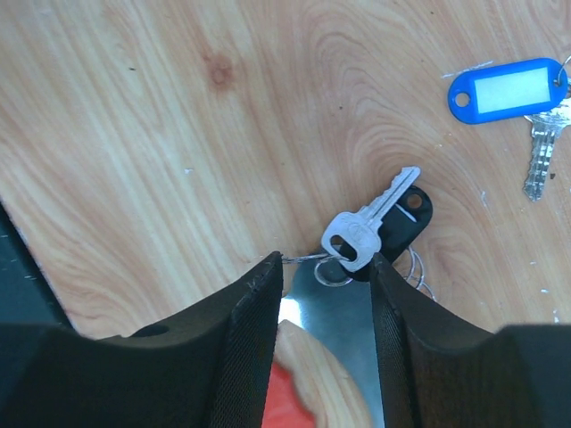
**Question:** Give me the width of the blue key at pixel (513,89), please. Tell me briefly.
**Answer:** Probably around 2.1cm.

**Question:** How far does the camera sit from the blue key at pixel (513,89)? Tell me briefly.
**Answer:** Around 15.8cm.

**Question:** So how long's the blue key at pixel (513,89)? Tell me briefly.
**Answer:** 4.9cm.

